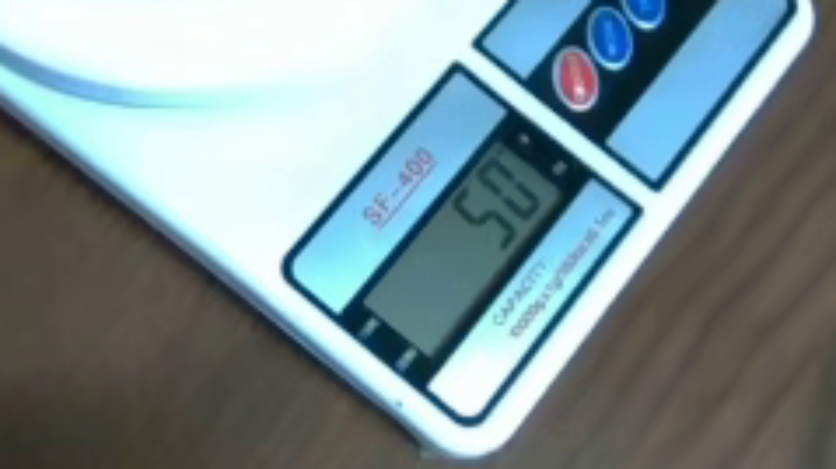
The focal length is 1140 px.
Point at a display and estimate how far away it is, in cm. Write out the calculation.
Location: (508, 201)
Edges: (431, 222), (499, 277)
Size in pixels = sqrt((499 - 431)^2 + (277 - 222)^2) = 87 px
Real size: about 1.9 cm
Distance from the camera = focal length * real size / size in pixels = 1140 * 1.9 / 87 = 24.9 cm
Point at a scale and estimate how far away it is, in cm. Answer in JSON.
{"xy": [421, 117], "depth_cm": 26.0}
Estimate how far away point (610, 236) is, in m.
0.257
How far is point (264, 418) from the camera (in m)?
0.257
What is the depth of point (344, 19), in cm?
25.4
